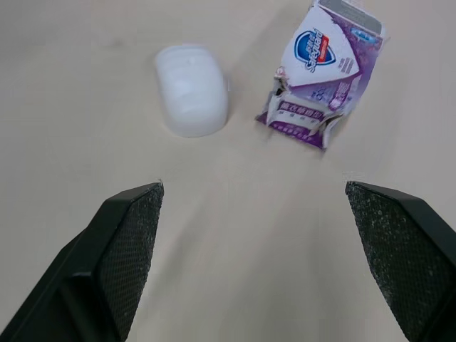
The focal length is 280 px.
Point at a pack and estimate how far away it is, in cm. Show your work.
Pixel: (320, 79)
Edge pixels: (284, 52), (363, 91)
Size in pixels = sqrt((363 - 284)^2 + (91 - 52)^2) = 88 px
Physical size: about 4.6 cm
Depth = focal length * physical size / size in pixels = 280 * 4.6 / 88 = 14.6 cm
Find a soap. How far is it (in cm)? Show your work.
Pixel: (191, 89)
Edge pixels: (160, 96), (226, 83)
Size in pixels = sqrt((226 - 160)^2 + (96 - 83)^2) = 67 px
Physical size: about 3.9 cm
Depth = focal length * physical size / size in pixels = 280 * 3.9 / 67 = 16.3 cm
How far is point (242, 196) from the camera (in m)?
0.145
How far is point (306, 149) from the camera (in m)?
0.166
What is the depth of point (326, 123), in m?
0.154
